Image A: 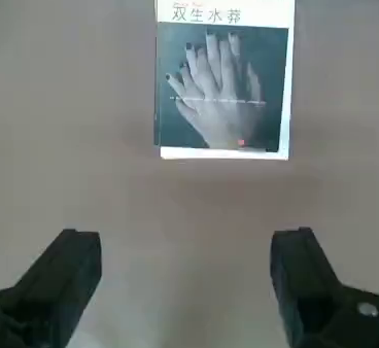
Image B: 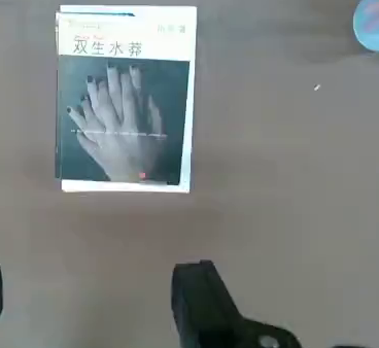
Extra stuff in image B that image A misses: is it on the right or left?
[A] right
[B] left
A

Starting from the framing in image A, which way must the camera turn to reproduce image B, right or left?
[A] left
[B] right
B

